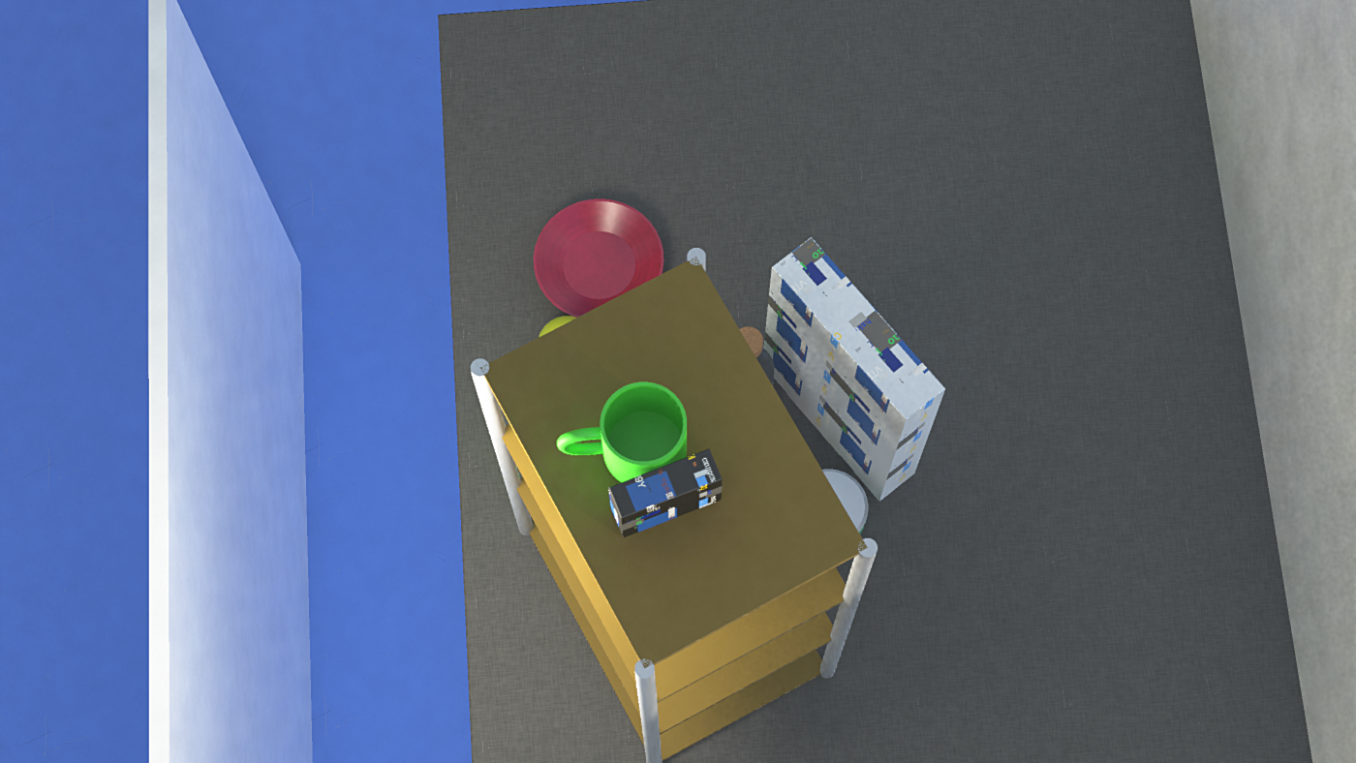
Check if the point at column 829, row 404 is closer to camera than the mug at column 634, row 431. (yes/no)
No
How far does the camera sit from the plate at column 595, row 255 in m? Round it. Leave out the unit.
2.5
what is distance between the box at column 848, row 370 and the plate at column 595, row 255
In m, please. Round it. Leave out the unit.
0.4
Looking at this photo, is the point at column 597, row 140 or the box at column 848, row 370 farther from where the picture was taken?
point at column 597, row 140
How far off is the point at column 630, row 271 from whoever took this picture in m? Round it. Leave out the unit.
2.5
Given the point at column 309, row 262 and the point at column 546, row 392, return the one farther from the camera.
point at column 309, row 262
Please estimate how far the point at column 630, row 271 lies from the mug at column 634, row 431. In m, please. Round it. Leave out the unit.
0.7
